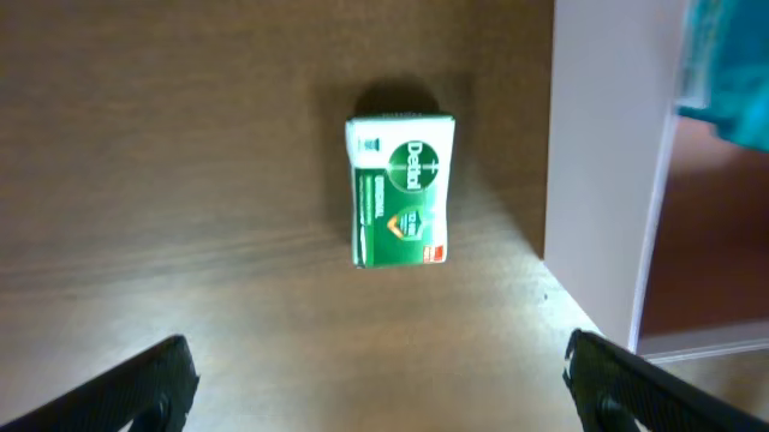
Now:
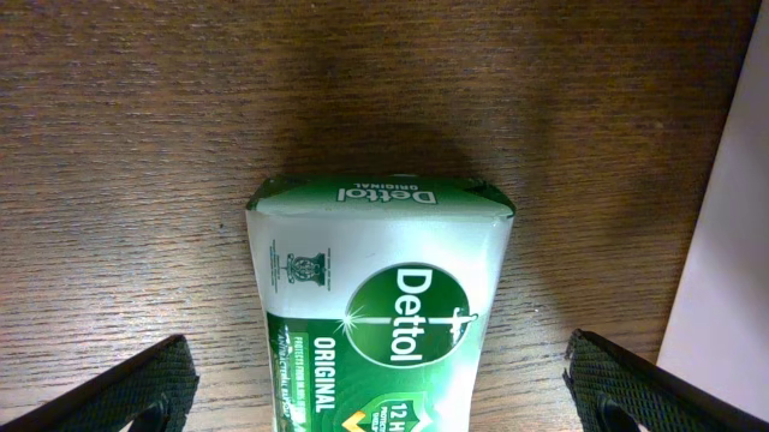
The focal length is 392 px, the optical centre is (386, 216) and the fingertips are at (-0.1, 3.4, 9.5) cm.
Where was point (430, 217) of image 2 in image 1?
[420, 120]
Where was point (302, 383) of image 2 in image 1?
[369, 202]
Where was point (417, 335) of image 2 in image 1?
[418, 175]
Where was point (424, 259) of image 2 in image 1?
[418, 138]
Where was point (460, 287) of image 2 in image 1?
[433, 150]
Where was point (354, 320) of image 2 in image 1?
[390, 168]
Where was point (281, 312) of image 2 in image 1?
[361, 166]
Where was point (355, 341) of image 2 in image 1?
[392, 179]
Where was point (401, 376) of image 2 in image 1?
[412, 197]
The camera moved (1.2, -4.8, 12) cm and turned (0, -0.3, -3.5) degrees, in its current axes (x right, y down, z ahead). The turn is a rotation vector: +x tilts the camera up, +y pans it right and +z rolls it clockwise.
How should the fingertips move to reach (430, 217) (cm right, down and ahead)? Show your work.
Match in image 1: (420, 120)
Lens distortion: small
Without the rotation = (420, 120) rotated by (0, 0.3, 3.5) degrees = (428, 122)
Shift in y = 122 - 217 = -95 px
Pixels from centre = 122 - 216 = -94 px
Depth = (focal length × move down - pixels from centre × move ahead) / shift = (392 × (-4.8) - (-94) × 12) / (-95) = (-1881.6 - (-1128)) / (-95) = -753.6 / (-95) = 7.9 cm
Right of the camera = (x - centre x) × depth / focal length = (430 - 386) × 7.9 / 392 = 0.9 cm
Down from the camera = (y - centre y) × depth / focal length = (217 - 216) × 7.9 / 392 = 0.0 cm
Offset = (right, down, depth) - fingertips = (0.9, 0.0, 7.9) - (-0.1, 3.4, 9.5) = (1.0, -3.4, -1.6) cm
Between the fingers? no
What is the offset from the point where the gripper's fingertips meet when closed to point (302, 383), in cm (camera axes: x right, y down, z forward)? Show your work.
Match in image 1: (369, 202)
Lens distortion: small
Without the rotation = (369, 202) rotated by (0, 0.3, 3.5) degrees = (372, 201)
Shift in y = 201 - 383 = -182 px
Pixels from centre = 201 - 216 = -15 px
Depth = (focal length × move down - pixels from centre × move ahead) / shift = (392 × (-4.8) - (-15) × 12) / (-182) = (-1881.6 - (-180)) / (-182) = -1701.6 / (-182) = 9.3 cm
Right of the camera = (x - centre x) × depth / focal length = (302 - 386) × 9.3 / 392 = -2.0 cm
Down from the camera = (y - centre y) × depth / focal length = (383 - 216) × 9.3 / 392 = 4.0 cm
Offset = (right, down, depth) - fingertips = (-2.0, 4.0, 9.3) - (-0.1, 3.4, 9.5) = (-1.9, 0.6, -0.2) cm
Between the fingers? yes
